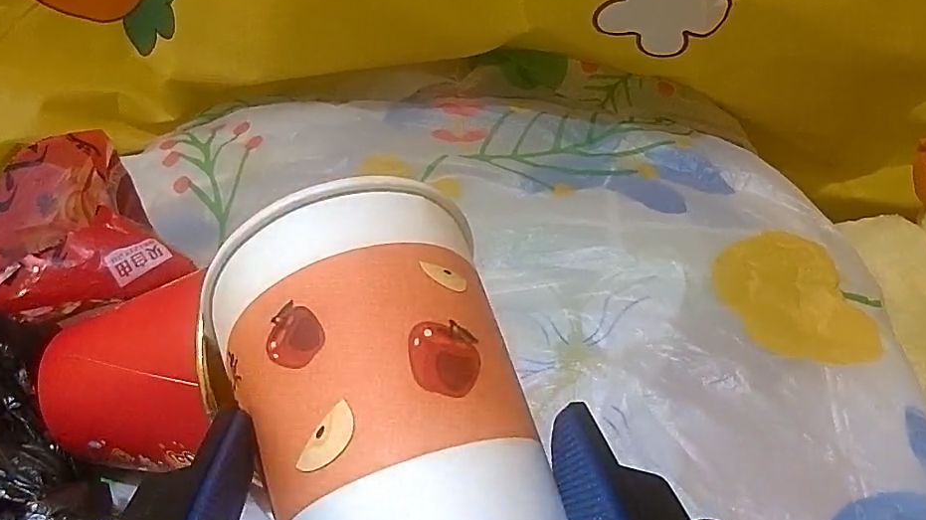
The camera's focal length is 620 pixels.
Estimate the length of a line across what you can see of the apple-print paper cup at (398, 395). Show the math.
True size ≈ 4.9 cm
Edge pixels: (256, 444), (509, 358)
Apparent size = √((509 − 256)² + (444 − 358)²) = 267 px
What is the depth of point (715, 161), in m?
0.275
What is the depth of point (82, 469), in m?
0.179
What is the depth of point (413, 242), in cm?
12.1
